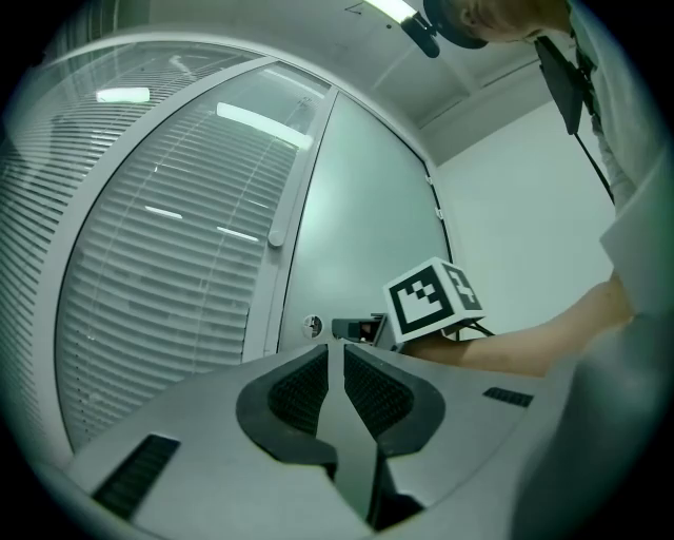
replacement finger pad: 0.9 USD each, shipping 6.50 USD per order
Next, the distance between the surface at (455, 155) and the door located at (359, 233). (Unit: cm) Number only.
159.1
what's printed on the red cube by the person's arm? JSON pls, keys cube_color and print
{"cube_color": "white, not red", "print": "black and white square fiducial-style markers"}
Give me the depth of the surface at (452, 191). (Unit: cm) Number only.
111.5
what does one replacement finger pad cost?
0.9 USD
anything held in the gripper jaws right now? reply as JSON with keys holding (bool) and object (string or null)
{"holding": false, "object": null}
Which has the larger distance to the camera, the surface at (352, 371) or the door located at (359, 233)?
door located at (359, 233)
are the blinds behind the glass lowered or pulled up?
lowered
